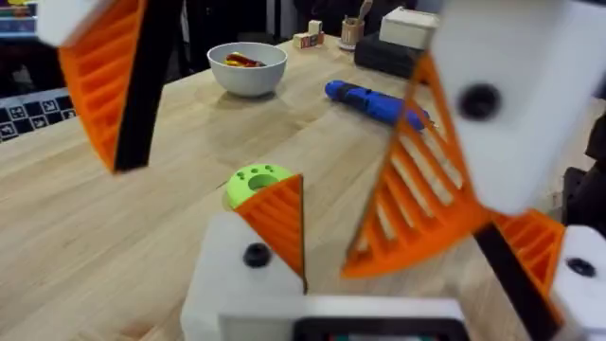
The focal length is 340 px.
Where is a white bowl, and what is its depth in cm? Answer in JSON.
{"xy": [249, 81], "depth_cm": 61.7}
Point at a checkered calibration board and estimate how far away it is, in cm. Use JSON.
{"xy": [34, 110], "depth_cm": 129.2}
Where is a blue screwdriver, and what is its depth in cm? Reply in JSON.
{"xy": [375, 103], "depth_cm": 60.3}
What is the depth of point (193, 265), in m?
0.347
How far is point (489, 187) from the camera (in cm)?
12.1
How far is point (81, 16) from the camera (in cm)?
15.2
